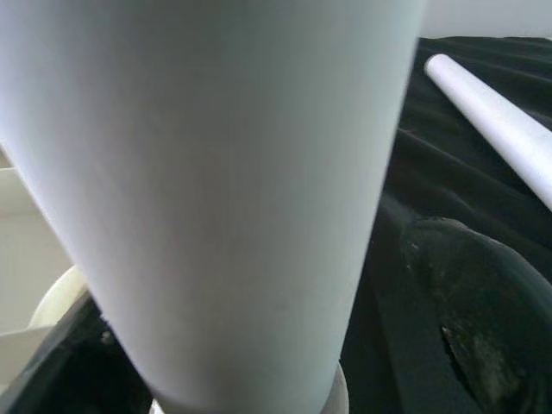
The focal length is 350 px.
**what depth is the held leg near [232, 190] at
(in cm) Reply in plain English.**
The z-distance from the camera to the held leg near [232, 190] is 4.5 cm.

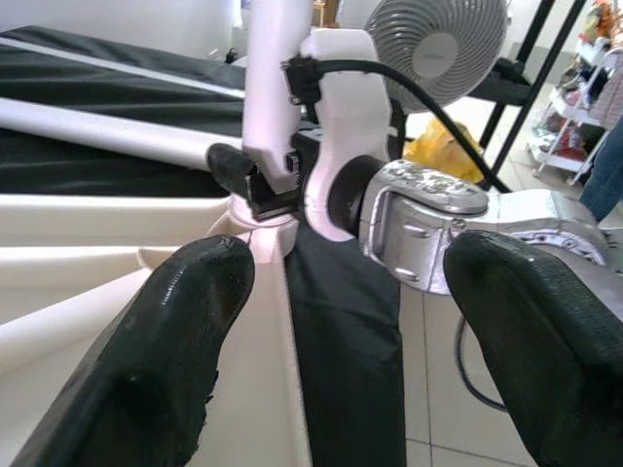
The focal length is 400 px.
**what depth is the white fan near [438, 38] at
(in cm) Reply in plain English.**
The z-distance from the camera to the white fan near [438, 38] is 54.7 cm.

